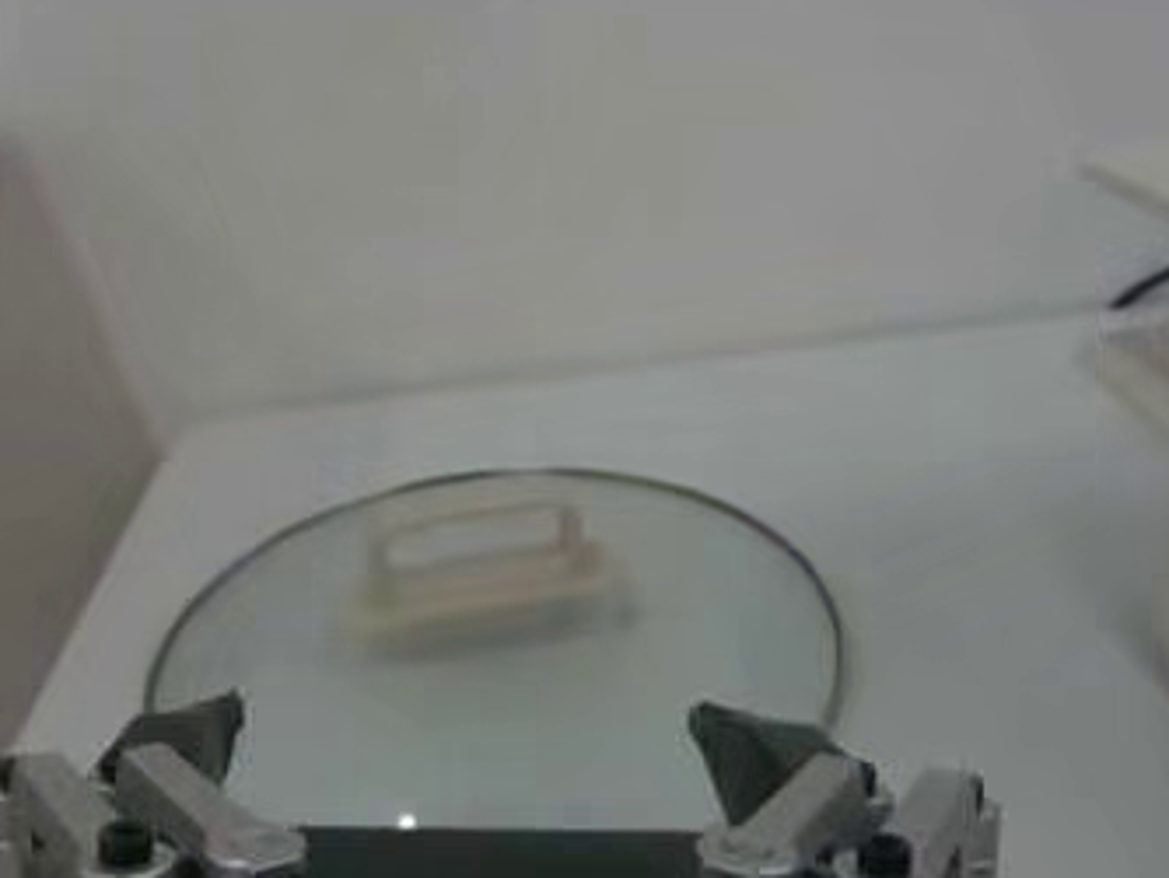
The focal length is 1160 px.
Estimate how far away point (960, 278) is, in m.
0.683
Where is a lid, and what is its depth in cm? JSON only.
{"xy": [474, 638], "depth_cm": 47.6}
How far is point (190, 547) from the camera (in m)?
0.583
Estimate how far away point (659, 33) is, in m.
0.633
